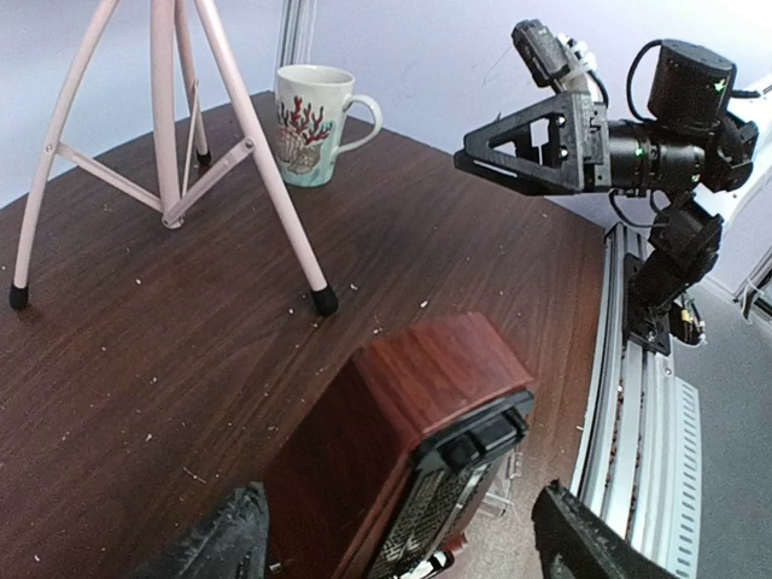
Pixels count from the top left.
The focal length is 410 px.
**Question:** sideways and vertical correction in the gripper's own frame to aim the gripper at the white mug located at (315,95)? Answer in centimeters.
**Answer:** 9.7 cm to the left, 12.2 cm up.

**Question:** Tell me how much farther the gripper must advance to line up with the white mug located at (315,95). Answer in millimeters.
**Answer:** 391 mm.

